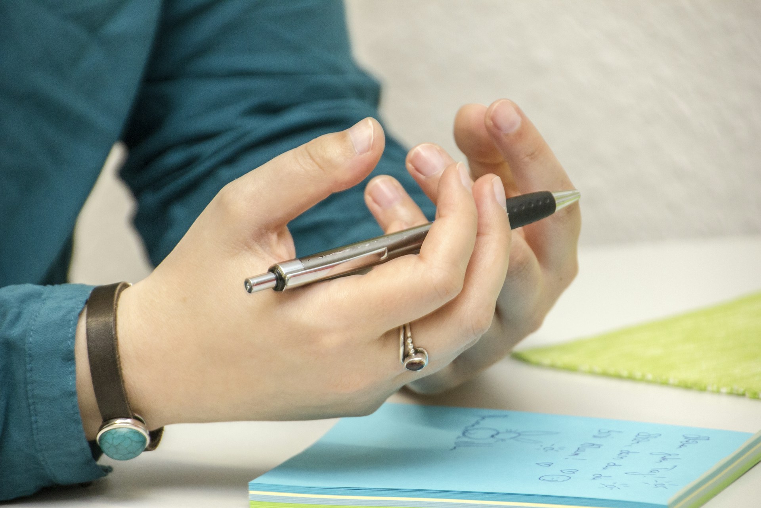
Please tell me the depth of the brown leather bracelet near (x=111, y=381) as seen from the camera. about 39 centimeters
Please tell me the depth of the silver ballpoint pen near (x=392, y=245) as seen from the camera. about 39 centimeters
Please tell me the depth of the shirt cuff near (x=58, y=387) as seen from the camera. about 39 centimeters
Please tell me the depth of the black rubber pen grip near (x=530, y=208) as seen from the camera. about 43 centimeters
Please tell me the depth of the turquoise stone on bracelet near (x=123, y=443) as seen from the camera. about 39 centimeters
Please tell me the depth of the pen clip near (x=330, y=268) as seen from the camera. about 38 centimeters
